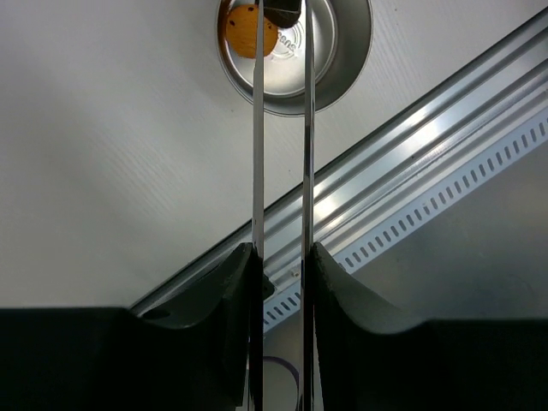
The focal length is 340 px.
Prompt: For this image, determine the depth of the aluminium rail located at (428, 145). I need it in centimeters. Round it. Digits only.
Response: 36

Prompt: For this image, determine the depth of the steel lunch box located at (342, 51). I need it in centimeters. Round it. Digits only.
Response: 29

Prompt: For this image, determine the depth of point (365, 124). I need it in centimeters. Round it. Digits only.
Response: 34

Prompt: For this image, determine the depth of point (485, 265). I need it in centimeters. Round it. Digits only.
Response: 45

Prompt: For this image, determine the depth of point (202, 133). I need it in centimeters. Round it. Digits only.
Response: 32

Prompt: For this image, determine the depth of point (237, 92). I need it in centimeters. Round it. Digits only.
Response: 31

